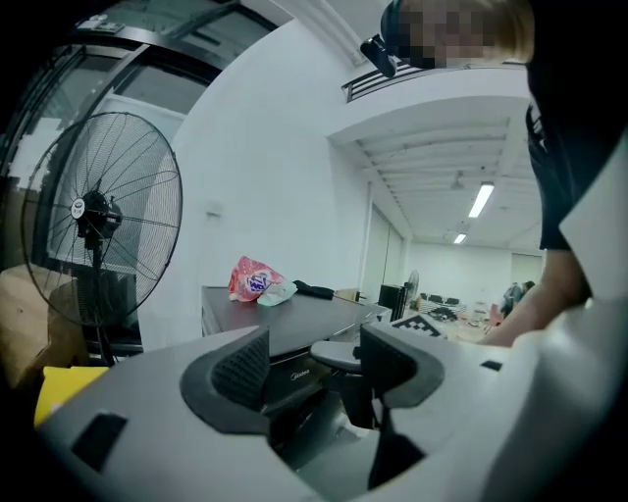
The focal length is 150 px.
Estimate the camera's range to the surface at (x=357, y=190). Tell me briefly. Seen from the camera, the surface at (x=357, y=190) lies at a depth of 2086 millimetres.
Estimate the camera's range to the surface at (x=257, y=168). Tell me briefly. Seen from the camera, the surface at (x=257, y=168) lies at a depth of 953 millimetres.
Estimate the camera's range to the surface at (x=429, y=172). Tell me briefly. Seen from the camera, the surface at (x=429, y=172) lies at a depth of 1875 millimetres.
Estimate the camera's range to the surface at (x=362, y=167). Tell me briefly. Seen from the camera, the surface at (x=362, y=167) lies at a depth of 2060 millimetres.
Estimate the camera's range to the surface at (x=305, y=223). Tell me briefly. Seen from the camera, the surface at (x=305, y=223) lies at a depth of 1356 millimetres.
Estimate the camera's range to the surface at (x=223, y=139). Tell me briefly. Seen from the camera, the surface at (x=223, y=139) lies at a depth of 741 millimetres.
